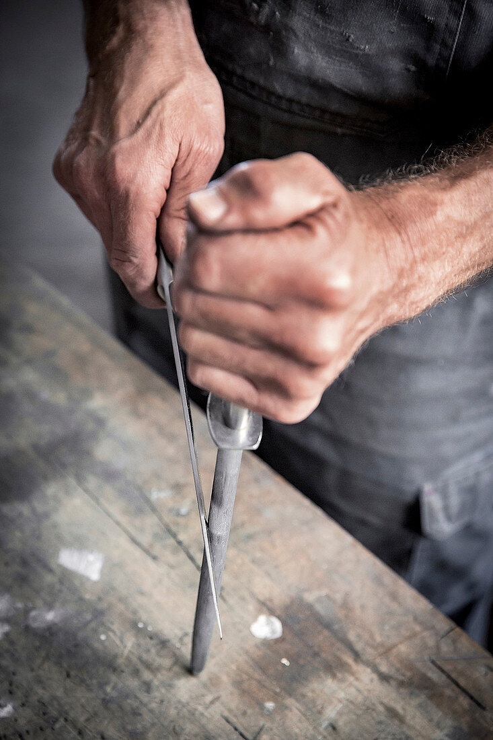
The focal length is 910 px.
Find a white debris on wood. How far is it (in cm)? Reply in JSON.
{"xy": [82, 562], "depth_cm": 43.7}
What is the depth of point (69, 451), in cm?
50.2
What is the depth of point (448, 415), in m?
0.564
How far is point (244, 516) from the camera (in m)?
0.471
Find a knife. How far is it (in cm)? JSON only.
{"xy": [185, 405], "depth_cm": 35.4}
